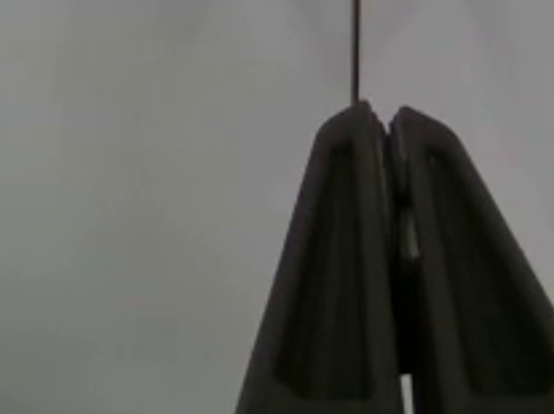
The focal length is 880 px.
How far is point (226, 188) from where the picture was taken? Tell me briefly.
Roughly 47.0 cm from the viewpoint.
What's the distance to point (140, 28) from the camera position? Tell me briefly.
Roughly 41.7 cm.
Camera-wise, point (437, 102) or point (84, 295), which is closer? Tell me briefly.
point (437, 102)
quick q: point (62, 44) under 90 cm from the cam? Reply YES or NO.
YES
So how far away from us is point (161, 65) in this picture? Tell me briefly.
About 42.8 cm from the camera.
